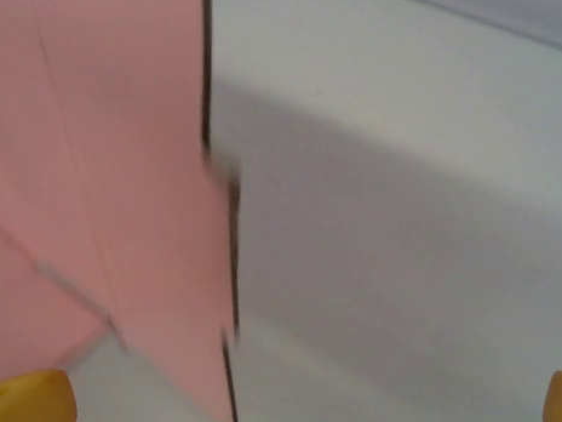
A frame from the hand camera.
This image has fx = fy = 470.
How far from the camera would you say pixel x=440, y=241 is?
29.2 cm.
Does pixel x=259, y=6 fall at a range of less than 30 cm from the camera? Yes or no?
No.
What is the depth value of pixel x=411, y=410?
23.3 cm.
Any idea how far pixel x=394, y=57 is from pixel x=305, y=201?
17.7 cm.
